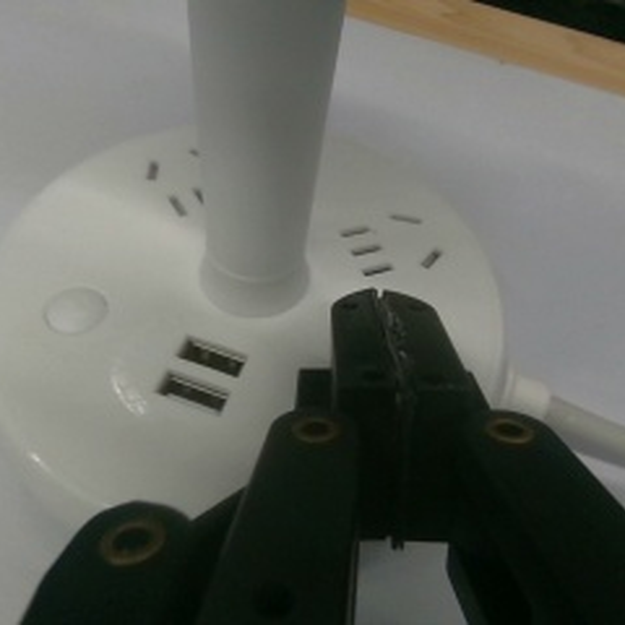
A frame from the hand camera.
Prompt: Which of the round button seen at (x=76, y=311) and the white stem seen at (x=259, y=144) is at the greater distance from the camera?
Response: round button

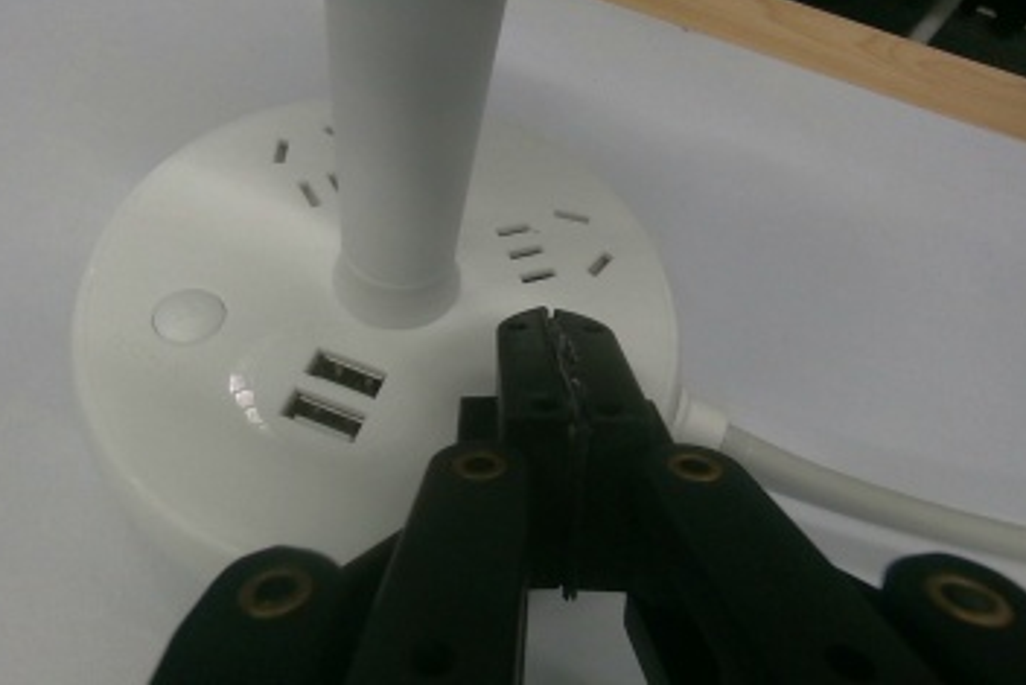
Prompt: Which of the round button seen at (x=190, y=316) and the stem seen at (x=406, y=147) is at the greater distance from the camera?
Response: round button

